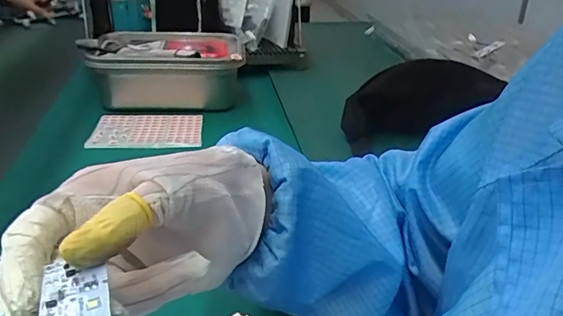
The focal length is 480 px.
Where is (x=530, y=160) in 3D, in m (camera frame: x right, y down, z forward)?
(0.138, 0.001, 0.268)

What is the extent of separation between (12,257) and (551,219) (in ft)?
0.714

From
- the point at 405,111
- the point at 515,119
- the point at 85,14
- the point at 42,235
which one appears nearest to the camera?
the point at 42,235

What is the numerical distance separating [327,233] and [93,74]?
561 millimetres

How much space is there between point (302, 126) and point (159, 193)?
934 millimetres

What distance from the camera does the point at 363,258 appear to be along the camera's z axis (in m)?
0.308

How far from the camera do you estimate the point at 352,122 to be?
64.5 centimetres

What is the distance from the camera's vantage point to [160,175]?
21.8cm

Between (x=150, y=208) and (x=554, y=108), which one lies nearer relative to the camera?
(x=150, y=208)

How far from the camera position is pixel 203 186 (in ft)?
0.752

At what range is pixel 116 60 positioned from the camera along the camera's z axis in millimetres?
726

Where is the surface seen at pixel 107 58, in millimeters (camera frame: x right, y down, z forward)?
(-263, -151, 732)

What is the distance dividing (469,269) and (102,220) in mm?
241

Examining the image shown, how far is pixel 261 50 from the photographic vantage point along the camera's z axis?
968mm

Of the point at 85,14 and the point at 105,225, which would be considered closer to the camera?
the point at 105,225

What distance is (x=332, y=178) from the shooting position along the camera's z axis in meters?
0.378

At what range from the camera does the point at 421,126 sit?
681mm

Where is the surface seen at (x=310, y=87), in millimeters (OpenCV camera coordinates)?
(68, -168, 1151)

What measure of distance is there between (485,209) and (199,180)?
18.3 centimetres

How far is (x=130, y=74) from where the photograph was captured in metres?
0.739

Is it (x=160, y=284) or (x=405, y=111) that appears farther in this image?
(x=405, y=111)

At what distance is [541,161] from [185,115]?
58.2 cm

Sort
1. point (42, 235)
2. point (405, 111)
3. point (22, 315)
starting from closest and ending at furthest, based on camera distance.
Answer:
point (22, 315), point (42, 235), point (405, 111)
